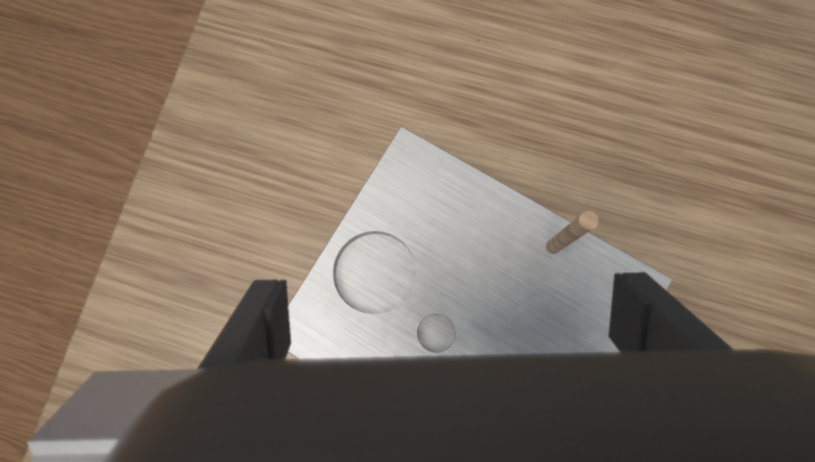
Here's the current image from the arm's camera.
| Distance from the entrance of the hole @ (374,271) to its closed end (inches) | 0.3 in |
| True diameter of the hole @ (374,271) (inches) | 1.3 in |
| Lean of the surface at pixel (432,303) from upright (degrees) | 90° |
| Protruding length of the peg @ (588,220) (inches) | 2.1 in |
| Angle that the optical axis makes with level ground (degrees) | 80° |
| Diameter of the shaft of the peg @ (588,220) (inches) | 0.2 in |
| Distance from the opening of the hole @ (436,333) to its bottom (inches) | 0.2 in |
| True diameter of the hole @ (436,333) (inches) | 0.6 in |
